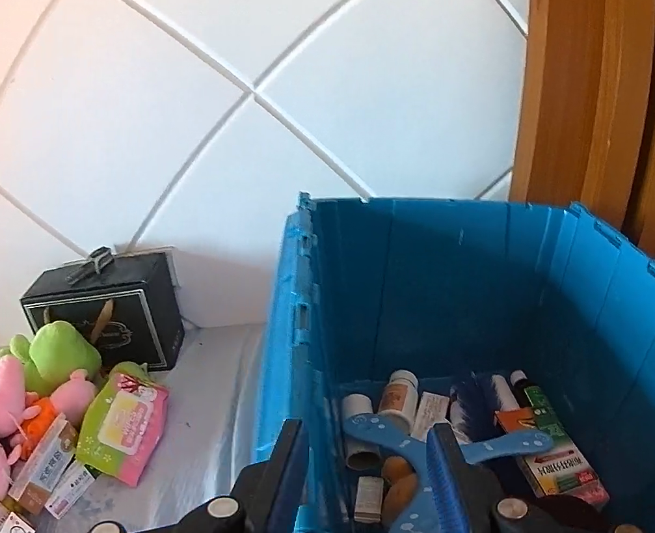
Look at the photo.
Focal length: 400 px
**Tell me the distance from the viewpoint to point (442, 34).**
Seen from the camera, point (442, 34) lies at a depth of 52.8 cm.

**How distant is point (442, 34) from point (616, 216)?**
The Euclidean distance from point (616, 216) to point (442, 34) measures 39.7 cm.

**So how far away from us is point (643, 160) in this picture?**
From where the picture was taken, point (643, 160) is about 49.5 cm away.

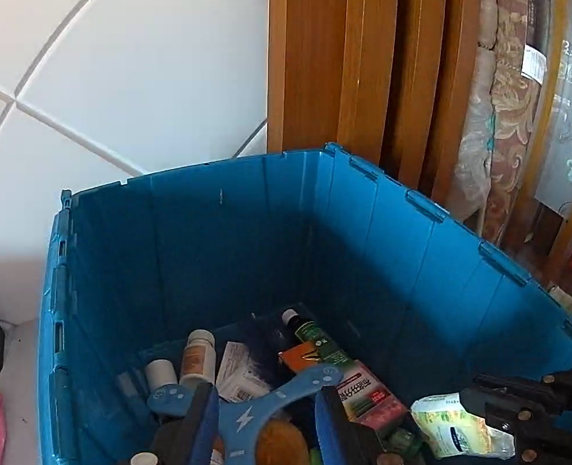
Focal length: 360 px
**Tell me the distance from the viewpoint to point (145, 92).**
Seen from the camera, point (145, 92) lies at a depth of 52.8 cm.

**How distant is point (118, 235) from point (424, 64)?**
The Euclidean distance from point (424, 64) to point (118, 235) measures 57.8 cm.

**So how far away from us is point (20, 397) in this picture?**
From where the picture was taken, point (20, 397) is about 40.7 cm away.

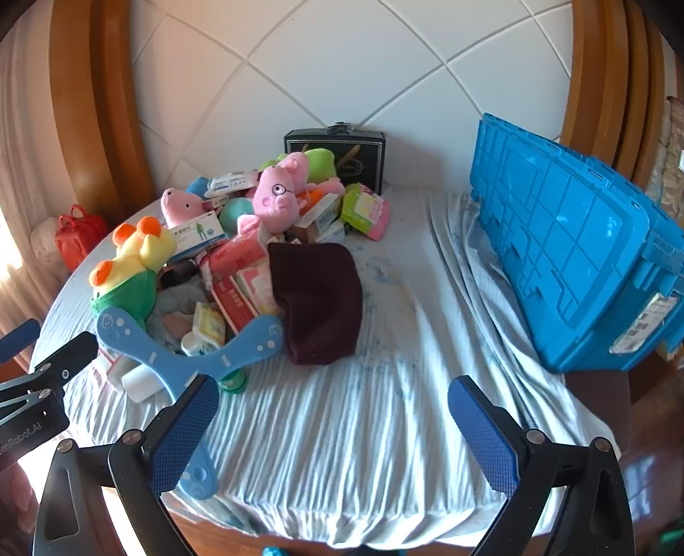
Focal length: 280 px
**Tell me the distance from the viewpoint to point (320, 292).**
Seen from the camera, point (320, 292) lies at a depth of 40.2 cm.

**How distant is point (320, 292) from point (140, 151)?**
The Euclidean distance from point (140, 151) to point (320, 292) measures 94.0 cm.

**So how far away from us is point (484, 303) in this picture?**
From where the picture was taken, point (484, 303) is about 44.4 cm away.

